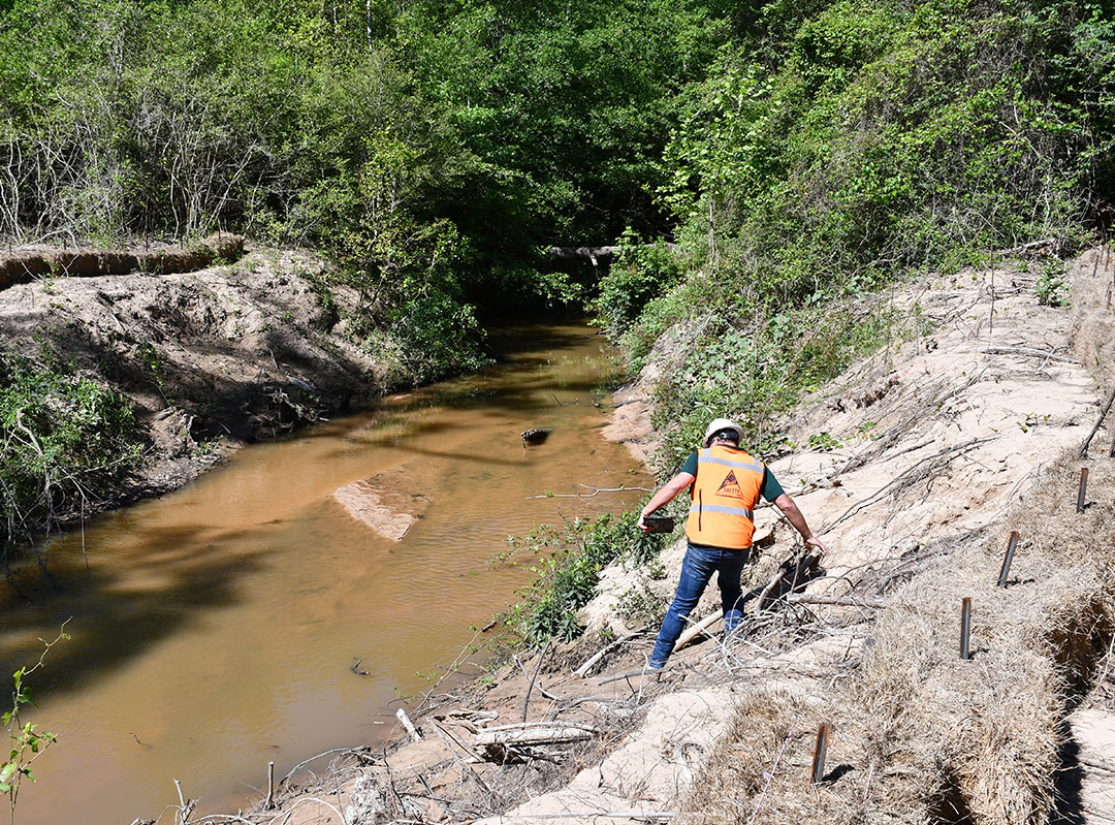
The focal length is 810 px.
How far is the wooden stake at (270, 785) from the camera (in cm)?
516.4
